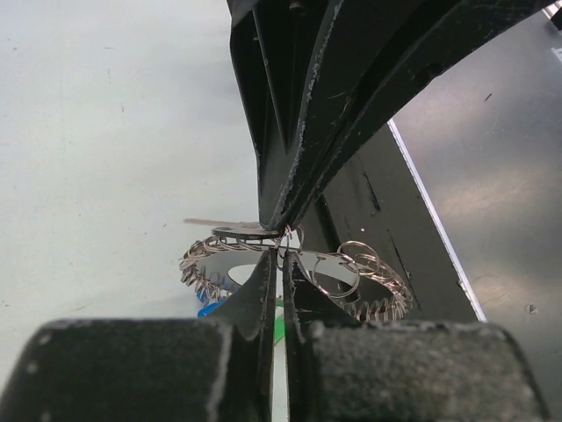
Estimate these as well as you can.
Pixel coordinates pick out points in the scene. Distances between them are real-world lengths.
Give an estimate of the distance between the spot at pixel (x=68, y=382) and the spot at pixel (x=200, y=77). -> 0.476 m.
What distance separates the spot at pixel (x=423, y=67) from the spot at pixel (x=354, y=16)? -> 0.027 m.
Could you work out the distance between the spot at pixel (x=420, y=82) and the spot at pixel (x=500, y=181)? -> 0.413 m.
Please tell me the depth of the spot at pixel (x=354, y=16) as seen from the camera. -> 0.080 m.
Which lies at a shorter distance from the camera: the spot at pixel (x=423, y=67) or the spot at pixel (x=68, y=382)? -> The spot at pixel (x=68, y=382).
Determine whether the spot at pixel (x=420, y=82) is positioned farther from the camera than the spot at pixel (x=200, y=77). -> No.
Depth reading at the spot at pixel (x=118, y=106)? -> 0.421 m.
